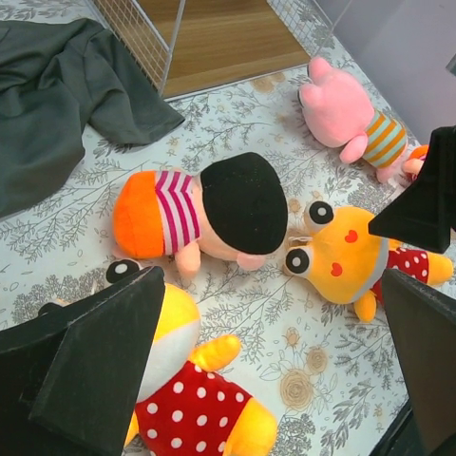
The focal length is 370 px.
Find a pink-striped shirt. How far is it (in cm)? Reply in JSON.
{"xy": [179, 214], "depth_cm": 34.3}
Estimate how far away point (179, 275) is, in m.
0.392
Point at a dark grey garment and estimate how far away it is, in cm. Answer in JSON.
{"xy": [51, 80], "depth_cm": 39.2}
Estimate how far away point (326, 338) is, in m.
0.440
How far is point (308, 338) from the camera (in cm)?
43.0
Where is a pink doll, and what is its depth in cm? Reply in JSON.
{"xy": [341, 116], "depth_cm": 51.5}
